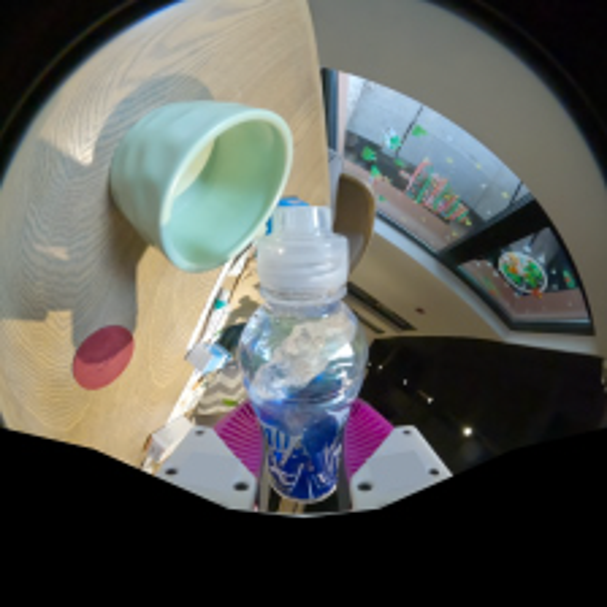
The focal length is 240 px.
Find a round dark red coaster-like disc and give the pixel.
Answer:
(101,356)

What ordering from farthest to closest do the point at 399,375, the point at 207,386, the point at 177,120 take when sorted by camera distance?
the point at 399,375 → the point at 207,386 → the point at 177,120

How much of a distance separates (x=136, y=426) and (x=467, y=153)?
134.7 cm

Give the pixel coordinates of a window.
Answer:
(434,163)

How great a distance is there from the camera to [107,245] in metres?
0.122

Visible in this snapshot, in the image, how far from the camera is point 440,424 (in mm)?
2590

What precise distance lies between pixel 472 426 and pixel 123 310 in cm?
322.5

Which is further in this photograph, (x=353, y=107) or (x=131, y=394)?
(x=353, y=107)

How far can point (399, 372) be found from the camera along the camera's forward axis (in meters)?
4.265

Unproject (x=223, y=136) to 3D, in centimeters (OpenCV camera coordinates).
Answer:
(-5.9, -12.0, 13.2)

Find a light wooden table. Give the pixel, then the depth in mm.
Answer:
(109, 272), 138 mm

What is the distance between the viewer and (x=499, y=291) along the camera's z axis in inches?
50.97

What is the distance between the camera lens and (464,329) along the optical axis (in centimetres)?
212.6

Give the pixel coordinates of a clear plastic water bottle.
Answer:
[302,380]

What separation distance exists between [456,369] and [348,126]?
3070mm

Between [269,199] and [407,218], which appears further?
[407,218]

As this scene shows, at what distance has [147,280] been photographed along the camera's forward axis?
0.623ft

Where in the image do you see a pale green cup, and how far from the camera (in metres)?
[201, 180], 0.157 metres

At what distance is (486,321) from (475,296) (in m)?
0.261

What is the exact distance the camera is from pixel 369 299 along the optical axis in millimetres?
4429

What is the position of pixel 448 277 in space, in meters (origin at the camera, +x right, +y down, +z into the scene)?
(1.144, -0.195, 1.634)

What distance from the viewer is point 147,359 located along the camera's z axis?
0.258 m
